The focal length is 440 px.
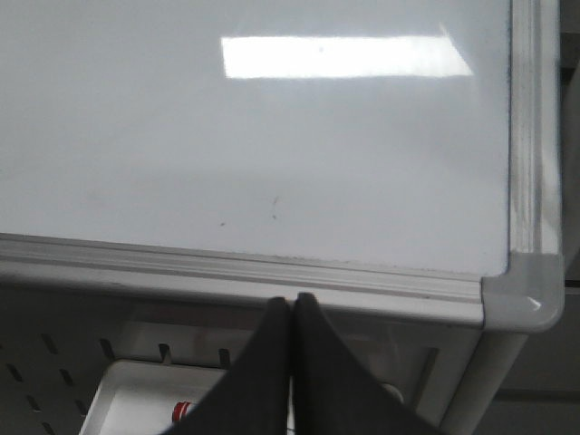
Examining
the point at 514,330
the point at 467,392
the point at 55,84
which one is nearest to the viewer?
the point at 514,330

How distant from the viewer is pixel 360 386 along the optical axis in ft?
0.241

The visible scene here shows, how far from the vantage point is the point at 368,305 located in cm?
18.0

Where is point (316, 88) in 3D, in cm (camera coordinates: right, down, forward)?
(1.1, -5.5, 20.3)

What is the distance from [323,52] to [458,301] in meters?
0.125

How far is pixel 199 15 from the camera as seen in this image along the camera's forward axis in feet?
0.686

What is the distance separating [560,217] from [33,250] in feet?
0.727

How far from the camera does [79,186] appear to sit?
196mm

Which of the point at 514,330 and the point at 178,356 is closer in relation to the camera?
the point at 514,330

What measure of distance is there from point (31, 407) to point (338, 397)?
41.0cm

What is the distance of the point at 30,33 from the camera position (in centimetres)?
20.5

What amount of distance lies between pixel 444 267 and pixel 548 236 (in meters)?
0.045

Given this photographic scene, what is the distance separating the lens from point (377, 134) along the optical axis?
0.198 meters

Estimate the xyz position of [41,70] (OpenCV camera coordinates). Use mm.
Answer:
(-114, -62, 203)

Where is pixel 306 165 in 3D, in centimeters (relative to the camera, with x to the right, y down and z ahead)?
(0.6, -1.9, 19.7)

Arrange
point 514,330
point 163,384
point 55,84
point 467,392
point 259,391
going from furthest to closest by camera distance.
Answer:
1. point 163,384
2. point 467,392
3. point 55,84
4. point 514,330
5. point 259,391

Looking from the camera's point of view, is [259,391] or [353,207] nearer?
[259,391]

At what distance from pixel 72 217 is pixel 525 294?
0.192 m

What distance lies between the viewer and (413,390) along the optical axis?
1.006 ft

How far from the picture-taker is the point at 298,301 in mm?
109

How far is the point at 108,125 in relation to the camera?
0.658 feet
